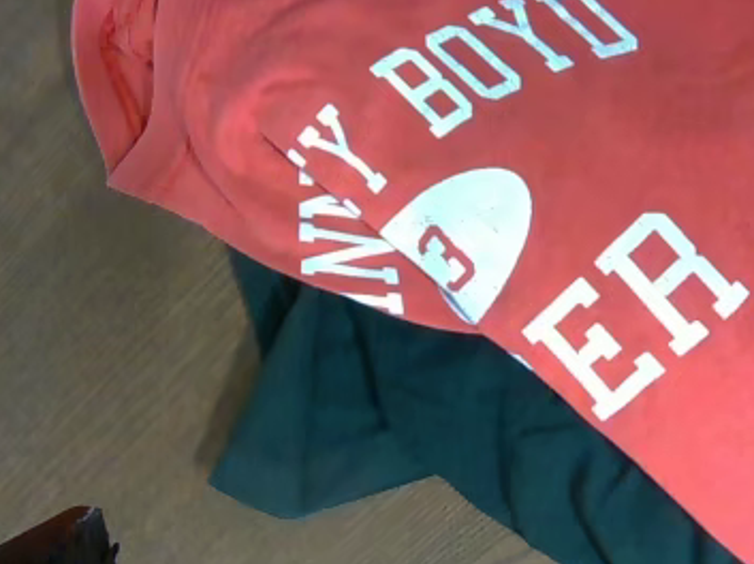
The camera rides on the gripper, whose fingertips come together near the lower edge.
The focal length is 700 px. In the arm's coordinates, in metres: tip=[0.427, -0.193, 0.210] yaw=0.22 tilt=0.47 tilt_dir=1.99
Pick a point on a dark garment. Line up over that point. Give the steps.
Dark garment: pixel (396, 402)
Spot straight below the gripper: (484, 387)
Offset right in the image ≈ -0.039 m
Offset up in the image ≈ -0.008 m
Image right, in the arm's axes = (cos(yaw), sin(yaw)) = (cos(0.22), sin(0.22)) = (0.976, 0.218)
Image up, in the arm's axes = (-sin(yaw), cos(yaw)) = (-0.218, 0.976)
Move = offset right * image right + offset up * image up = -0.039 * (0.976, 0.218) + (-0.008) * (-0.218, 0.976) = (-0.036, -0.016) m
Goal = tip + move = (0.427, -0.193) + (-0.036, -0.016) = (0.391, -0.209) m
Distance to move = sqrt((-0.036)^2 + (-0.016)^2) = 0.039 m
Lined up already (within 0.02 m)? 0.039 >= 0.02, so no
